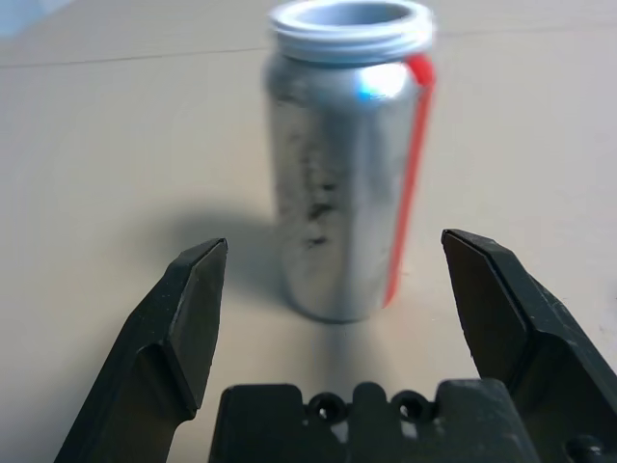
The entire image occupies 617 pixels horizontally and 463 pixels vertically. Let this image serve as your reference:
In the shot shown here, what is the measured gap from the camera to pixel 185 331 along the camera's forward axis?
0.085 m

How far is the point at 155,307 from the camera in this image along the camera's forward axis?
8.5 cm

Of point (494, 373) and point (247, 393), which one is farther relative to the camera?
point (494, 373)

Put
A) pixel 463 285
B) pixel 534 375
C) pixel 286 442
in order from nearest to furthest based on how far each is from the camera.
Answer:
pixel 286 442, pixel 534 375, pixel 463 285

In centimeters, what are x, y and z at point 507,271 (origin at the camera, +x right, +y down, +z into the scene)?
(4.8, 0.9, 9.2)

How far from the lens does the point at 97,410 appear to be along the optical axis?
65mm

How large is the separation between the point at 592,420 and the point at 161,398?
0.272 feet

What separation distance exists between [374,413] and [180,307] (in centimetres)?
4.7

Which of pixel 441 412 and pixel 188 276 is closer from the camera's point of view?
pixel 441 412

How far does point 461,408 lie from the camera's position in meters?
0.061

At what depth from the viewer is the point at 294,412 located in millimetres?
62

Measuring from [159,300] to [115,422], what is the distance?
2.7cm

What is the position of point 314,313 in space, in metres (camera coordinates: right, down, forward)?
(0.003, 0.036, 0.171)

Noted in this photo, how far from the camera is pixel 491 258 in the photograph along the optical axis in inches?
3.81

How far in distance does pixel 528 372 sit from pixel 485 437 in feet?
0.101

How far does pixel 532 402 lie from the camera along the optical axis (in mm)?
81

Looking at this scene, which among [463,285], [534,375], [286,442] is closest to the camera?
[286,442]

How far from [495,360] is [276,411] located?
0.057m

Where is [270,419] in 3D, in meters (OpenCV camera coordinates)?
(-0.006, 0.030, 0.061)

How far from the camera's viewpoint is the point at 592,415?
0.068 m

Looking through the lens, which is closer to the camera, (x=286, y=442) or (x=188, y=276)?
(x=286, y=442)

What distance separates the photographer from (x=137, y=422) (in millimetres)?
72
